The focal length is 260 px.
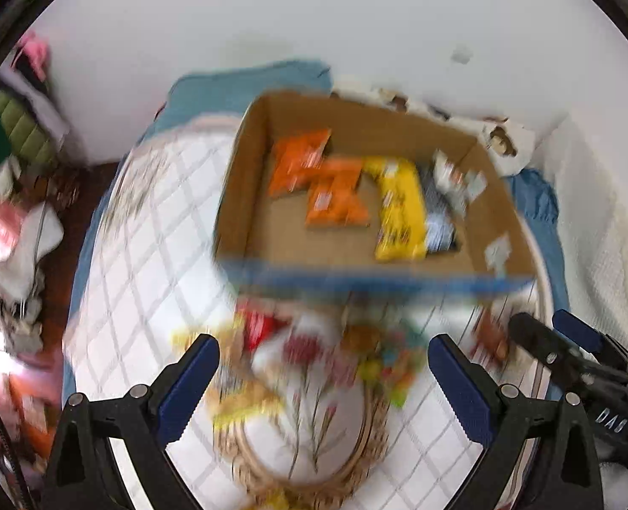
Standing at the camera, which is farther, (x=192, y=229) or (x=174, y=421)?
(x=192, y=229)

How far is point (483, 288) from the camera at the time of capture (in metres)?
0.210

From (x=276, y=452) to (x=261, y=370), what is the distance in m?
0.100

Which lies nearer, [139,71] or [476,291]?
[476,291]

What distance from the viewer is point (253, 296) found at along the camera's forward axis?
25.6cm

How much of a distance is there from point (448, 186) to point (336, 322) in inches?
9.60

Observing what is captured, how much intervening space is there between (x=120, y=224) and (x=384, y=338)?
397 mm

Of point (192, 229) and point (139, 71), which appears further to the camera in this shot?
point (139, 71)

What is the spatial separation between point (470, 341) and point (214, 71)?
125.3cm

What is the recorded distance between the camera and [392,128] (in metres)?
0.327

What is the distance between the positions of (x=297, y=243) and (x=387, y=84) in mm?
987

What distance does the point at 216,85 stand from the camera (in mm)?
861

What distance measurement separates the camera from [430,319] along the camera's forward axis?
0.296 metres

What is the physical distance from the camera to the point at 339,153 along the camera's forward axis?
1.233 ft

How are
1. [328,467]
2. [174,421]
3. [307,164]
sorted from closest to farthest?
[174,421] → [328,467] → [307,164]

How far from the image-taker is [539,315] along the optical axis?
0.277 meters

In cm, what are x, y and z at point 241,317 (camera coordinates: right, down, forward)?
(-7.8, 6.7, 26.9)

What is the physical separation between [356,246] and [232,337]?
177 mm

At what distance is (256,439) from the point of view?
227 millimetres

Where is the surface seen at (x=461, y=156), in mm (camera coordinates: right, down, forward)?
(240, -163, 355)

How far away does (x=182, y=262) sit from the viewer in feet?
0.925

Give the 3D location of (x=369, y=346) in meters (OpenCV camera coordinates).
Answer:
(0.063, 0.104, 0.279)

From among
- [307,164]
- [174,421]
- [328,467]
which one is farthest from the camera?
[307,164]
